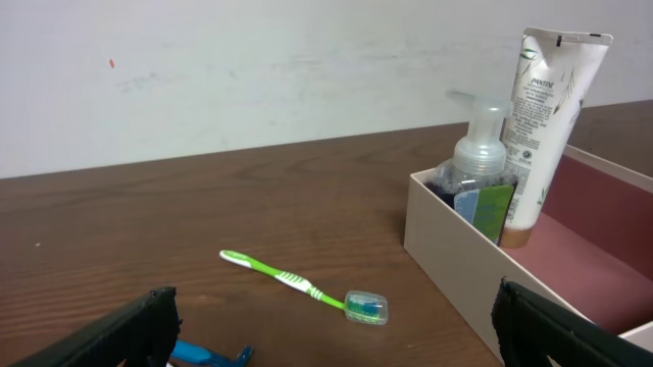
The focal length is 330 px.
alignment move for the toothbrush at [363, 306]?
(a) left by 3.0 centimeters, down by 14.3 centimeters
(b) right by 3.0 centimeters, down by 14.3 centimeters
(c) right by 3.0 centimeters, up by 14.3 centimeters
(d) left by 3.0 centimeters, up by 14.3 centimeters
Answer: b
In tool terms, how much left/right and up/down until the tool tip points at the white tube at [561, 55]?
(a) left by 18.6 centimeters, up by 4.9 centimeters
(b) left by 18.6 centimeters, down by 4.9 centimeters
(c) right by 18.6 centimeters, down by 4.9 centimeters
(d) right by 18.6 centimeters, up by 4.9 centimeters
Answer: d
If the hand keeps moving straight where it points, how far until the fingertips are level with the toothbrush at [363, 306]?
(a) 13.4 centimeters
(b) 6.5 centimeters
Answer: a
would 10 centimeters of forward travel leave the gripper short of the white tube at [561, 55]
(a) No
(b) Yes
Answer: b
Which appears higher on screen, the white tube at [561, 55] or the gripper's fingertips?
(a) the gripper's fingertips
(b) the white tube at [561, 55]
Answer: b
